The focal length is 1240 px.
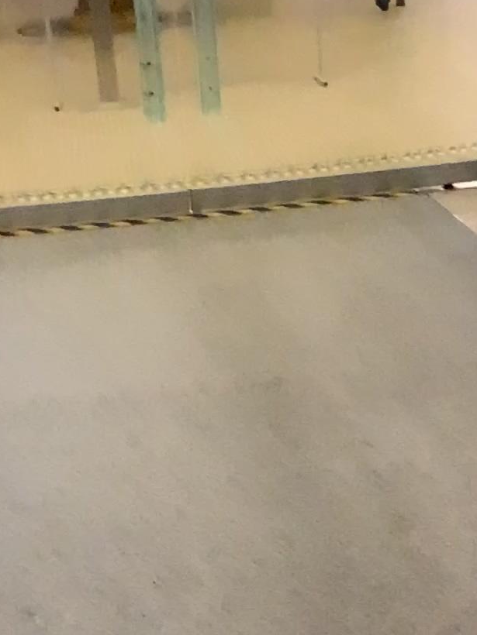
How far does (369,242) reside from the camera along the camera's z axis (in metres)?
4.89

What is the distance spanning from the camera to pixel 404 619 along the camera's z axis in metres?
2.39

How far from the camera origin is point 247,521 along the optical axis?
2.81 m

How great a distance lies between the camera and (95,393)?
3.64 meters

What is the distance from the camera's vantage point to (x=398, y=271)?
4.54 metres

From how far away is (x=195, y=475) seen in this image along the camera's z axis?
307 cm

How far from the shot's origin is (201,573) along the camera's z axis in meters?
2.61

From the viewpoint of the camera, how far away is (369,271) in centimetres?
456

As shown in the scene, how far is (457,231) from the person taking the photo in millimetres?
4979
